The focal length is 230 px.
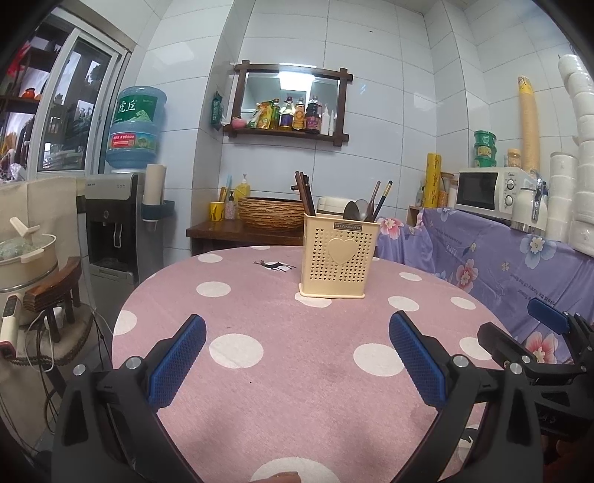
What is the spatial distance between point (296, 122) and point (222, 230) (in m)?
0.776

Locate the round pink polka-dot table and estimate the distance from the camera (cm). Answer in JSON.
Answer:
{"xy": [297, 390], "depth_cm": 20.8}

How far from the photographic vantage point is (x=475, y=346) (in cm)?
26.9

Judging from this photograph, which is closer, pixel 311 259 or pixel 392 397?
pixel 392 397

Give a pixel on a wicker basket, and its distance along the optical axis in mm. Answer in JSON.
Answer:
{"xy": [273, 212], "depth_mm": 995}

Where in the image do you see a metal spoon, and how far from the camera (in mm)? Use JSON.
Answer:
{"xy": [355, 210], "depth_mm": 450}

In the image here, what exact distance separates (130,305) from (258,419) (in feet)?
0.956

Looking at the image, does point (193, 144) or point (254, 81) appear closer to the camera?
point (193, 144)

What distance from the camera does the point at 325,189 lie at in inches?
55.35

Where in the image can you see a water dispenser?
[111,223]

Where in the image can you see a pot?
(22, 252)

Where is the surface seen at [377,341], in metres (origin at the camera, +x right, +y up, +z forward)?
(0.118, -0.137, 0.304)

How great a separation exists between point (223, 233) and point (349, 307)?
0.732 meters

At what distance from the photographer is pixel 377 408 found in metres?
0.183

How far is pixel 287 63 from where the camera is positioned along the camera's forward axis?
3.839 ft

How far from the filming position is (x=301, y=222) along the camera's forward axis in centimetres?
108.4

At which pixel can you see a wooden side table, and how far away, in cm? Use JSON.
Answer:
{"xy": [244, 228], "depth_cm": 107.8}

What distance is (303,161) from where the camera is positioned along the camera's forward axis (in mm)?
1356

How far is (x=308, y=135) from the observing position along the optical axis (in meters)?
1.242

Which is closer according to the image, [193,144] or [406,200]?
[193,144]

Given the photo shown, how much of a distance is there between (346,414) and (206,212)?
124.0 cm

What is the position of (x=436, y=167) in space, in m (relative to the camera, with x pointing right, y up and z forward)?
(0.866, 0.507, 1.162)

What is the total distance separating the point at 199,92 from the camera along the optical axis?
0.855 metres
